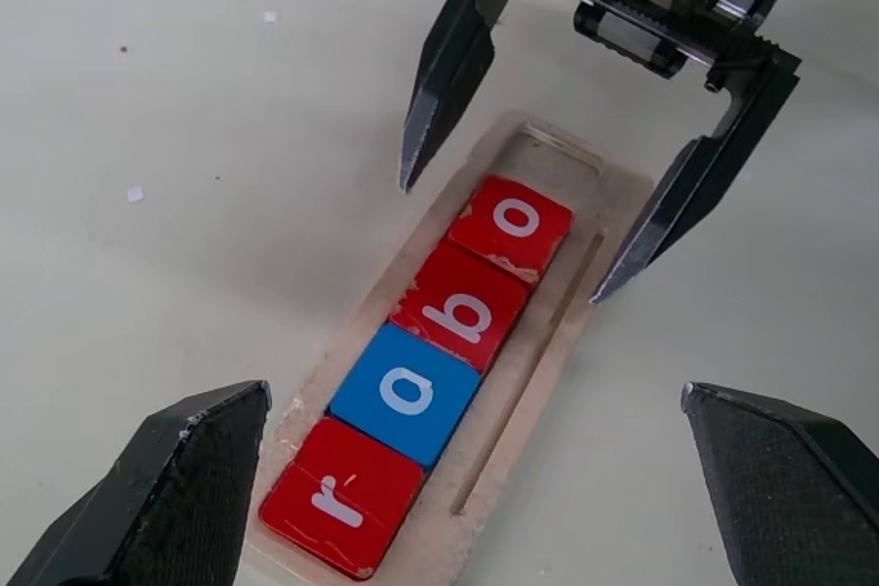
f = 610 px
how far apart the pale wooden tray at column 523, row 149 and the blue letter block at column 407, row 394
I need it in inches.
4.0

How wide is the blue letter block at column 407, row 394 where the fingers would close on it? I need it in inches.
1.3

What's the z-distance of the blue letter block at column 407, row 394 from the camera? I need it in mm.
166

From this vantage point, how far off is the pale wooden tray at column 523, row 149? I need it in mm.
212

